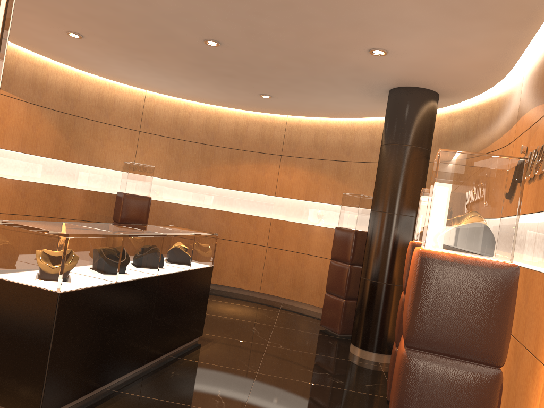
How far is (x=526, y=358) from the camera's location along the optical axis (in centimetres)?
307

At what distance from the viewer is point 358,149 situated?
778 cm

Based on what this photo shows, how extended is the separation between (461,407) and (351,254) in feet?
14.2

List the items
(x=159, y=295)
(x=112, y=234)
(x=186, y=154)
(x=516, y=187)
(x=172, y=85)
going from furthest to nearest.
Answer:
(x=186, y=154) > (x=172, y=85) > (x=159, y=295) > (x=112, y=234) > (x=516, y=187)

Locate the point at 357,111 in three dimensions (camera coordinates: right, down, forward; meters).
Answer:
(1.33, -1.44, 7.29)

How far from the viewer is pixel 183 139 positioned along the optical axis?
8529 millimetres

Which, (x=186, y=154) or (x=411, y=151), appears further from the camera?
(x=186, y=154)

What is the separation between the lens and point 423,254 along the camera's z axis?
2287mm

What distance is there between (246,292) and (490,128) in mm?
5008

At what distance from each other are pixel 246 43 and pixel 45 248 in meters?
3.11

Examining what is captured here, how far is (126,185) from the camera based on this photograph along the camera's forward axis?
7394 mm

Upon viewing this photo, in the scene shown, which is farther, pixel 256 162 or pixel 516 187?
pixel 256 162

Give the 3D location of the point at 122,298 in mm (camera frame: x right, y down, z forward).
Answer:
(-1161, 736, 3658)

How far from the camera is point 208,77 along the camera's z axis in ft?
22.0

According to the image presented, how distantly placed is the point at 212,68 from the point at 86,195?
326 cm

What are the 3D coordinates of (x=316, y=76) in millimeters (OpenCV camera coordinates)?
(556, -1582, 5834)

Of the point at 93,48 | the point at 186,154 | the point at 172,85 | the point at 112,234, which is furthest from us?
the point at 186,154

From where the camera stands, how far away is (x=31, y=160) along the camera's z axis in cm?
711

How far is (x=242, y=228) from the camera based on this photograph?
338 inches

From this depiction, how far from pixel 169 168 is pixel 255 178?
1.57 meters

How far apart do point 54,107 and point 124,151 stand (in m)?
1.31

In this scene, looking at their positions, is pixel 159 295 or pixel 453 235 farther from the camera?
pixel 159 295

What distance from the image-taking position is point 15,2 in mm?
4942
